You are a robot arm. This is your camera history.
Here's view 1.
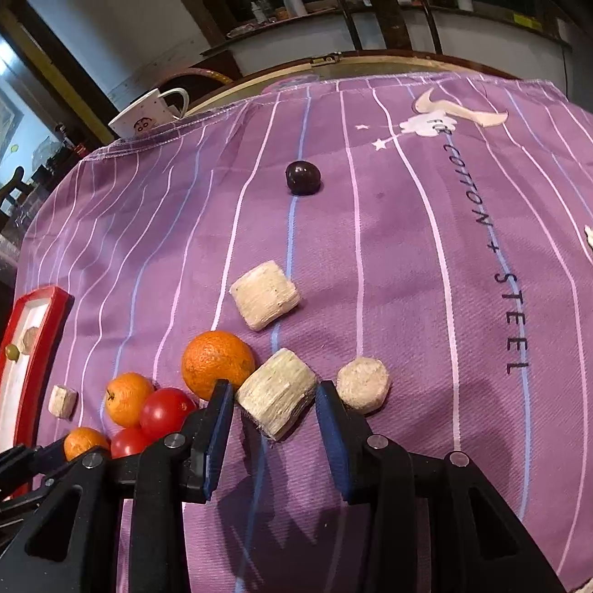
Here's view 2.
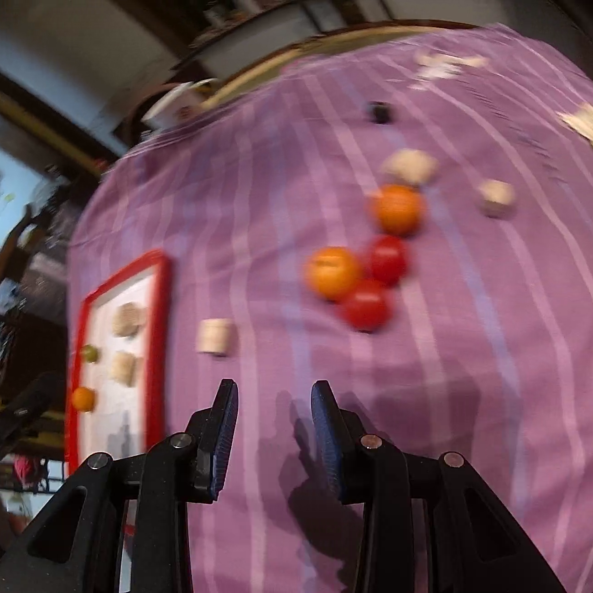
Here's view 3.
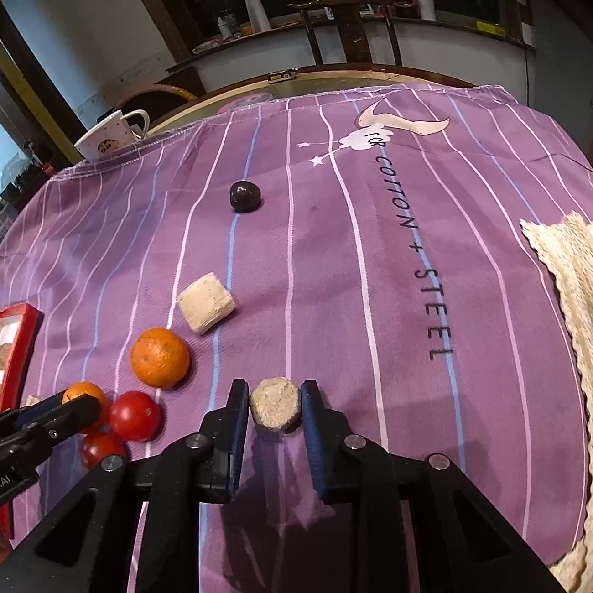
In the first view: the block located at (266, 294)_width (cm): 3.0
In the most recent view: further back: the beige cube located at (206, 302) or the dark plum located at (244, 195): dark plum
